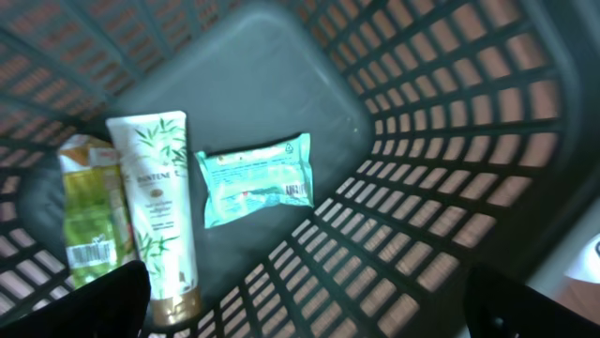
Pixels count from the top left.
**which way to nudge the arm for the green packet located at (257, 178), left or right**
Left

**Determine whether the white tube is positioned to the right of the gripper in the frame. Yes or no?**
No

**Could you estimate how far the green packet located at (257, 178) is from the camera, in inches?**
13.4 inches

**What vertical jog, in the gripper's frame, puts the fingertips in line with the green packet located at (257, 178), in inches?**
3.4 inches down

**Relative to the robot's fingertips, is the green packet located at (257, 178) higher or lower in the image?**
Higher

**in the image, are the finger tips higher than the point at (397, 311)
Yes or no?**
Yes

